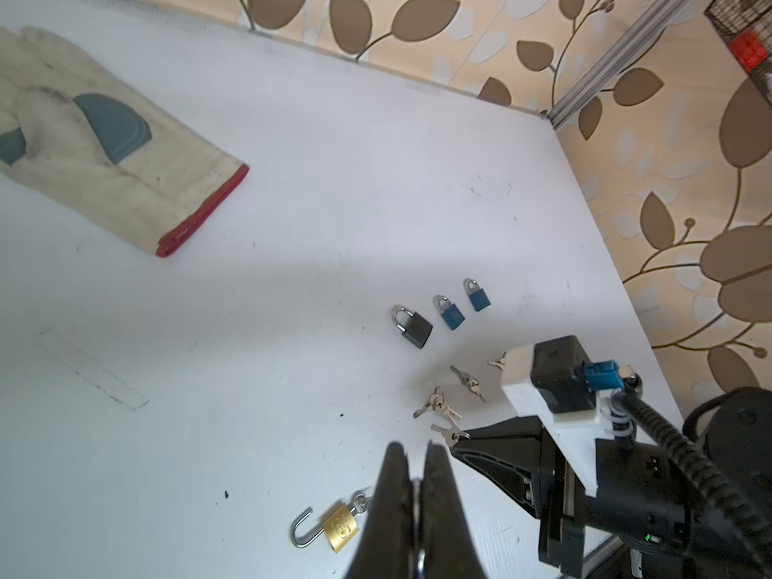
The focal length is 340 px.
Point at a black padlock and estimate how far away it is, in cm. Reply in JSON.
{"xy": [415, 328], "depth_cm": 40.7}
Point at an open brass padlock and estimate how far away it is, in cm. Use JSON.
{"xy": [340, 523], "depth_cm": 29.6}
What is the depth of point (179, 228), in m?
0.33
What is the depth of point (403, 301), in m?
0.43
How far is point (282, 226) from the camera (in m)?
0.39
